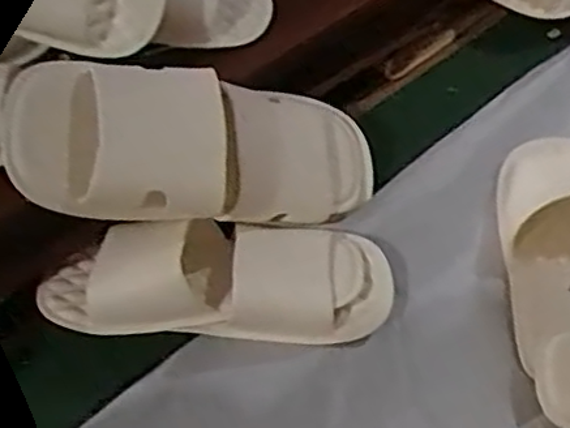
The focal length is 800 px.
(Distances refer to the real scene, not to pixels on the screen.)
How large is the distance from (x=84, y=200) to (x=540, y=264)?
34.1 centimetres

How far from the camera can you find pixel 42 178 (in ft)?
1.739

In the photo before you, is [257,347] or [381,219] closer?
[257,347]

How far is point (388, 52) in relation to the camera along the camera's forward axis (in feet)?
2.485

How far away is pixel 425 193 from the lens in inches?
26.62

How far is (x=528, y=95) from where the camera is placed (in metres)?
0.719

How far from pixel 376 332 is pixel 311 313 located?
5.0 cm

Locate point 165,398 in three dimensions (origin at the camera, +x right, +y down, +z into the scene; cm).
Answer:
(-8.7, 13.4, 58.5)

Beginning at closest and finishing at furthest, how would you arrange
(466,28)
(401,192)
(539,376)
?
(539,376) < (401,192) < (466,28)

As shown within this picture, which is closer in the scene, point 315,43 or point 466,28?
point 315,43

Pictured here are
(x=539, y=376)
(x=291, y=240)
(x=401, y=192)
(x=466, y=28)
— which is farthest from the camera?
(x=466, y=28)

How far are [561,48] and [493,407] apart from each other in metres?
0.404

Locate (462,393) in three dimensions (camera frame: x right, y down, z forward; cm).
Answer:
(12.4, 12.5, 55.8)

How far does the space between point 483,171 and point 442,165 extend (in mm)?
35

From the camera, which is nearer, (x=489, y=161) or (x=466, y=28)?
(x=489, y=161)

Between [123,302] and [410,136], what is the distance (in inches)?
14.42

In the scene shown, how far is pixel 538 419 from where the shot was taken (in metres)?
0.538

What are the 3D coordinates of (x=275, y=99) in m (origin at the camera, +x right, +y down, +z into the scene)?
(-0.007, -0.092, 0.650)

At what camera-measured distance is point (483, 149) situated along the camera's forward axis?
696 mm

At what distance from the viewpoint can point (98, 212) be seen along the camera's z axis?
0.552 metres

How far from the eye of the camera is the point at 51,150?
53.2cm

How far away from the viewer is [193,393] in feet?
1.925

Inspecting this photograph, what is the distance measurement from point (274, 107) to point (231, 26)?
3.65 inches
